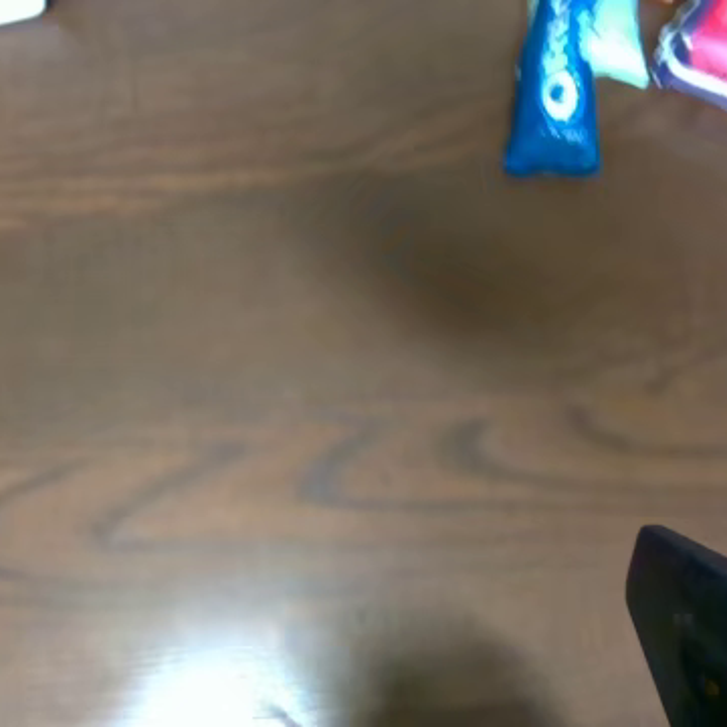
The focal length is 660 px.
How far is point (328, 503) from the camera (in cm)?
40.8
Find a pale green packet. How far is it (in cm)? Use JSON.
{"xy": [614, 49], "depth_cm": 43.9}
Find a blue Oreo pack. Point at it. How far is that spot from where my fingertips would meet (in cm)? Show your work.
Where the fingertips would meet: at (277, 601), depth: about 9.5 cm
Blue Oreo pack: at (556, 132), depth: about 42.3 cm
Forward = object depth - fingertip depth = 42.3 - 9.5 = 32.8 cm
Right of the fingertips: about 18.0 cm
Down from the fingertips: about -18.3 cm
Total distance = sqrt(forward^2 + right^2 + down^2) = sqrt(32.8^2 + 18.0^2 + (-18.3)^2) = 41.7 cm
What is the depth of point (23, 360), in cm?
45.2
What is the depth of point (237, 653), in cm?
39.1
